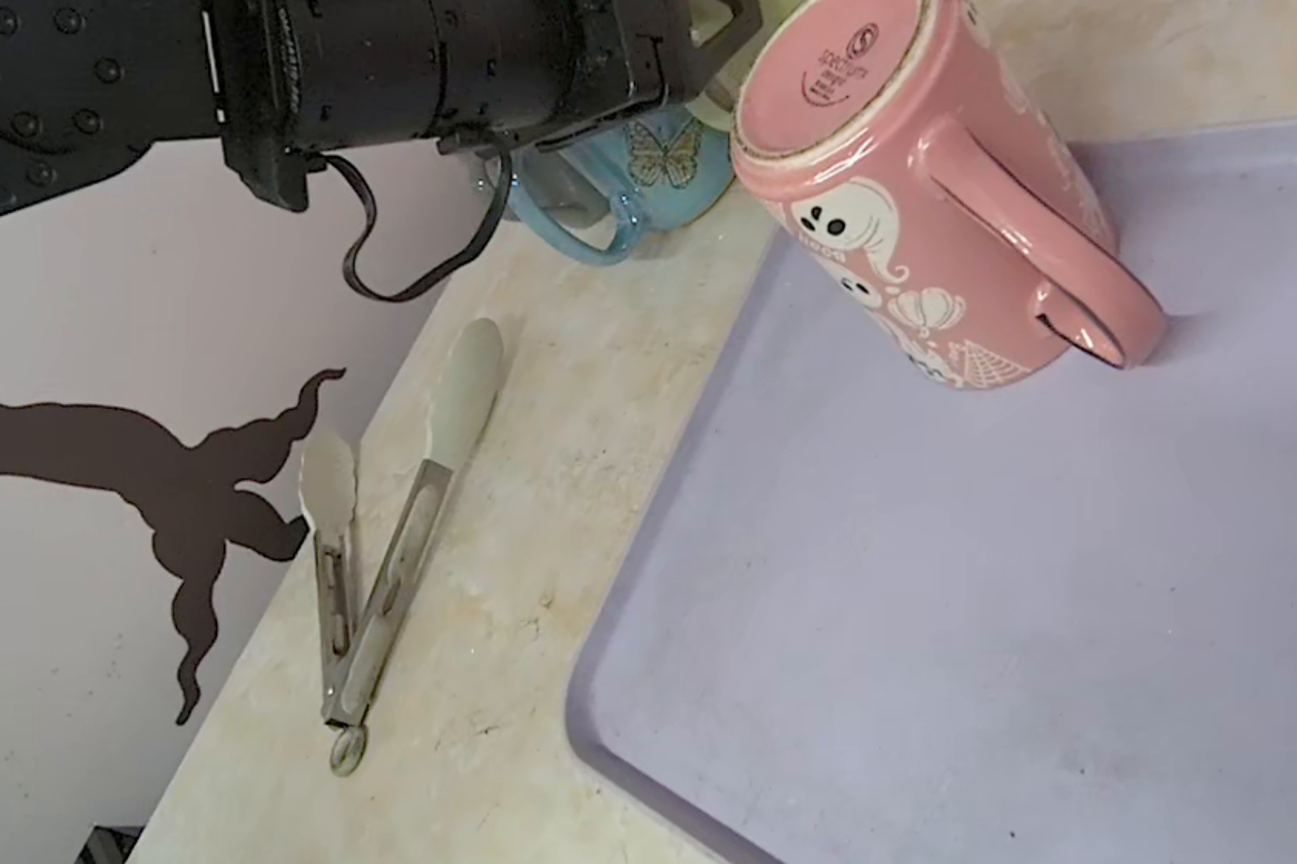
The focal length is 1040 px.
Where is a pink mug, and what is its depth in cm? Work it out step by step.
Pixel: (915, 204)
Opposite edges: (794, 6), (1046, 367)
Size in the image = √((1046 - 794)² + (367 - 6)²) = 440 px
Actual size ≈ 14.3 cm
Distance from the camera = focal length · actual size / size in the image = 1040 · 14.3 / 440 = 33.8 cm
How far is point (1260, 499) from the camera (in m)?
0.294
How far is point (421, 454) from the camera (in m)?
0.652
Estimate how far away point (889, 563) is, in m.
0.369
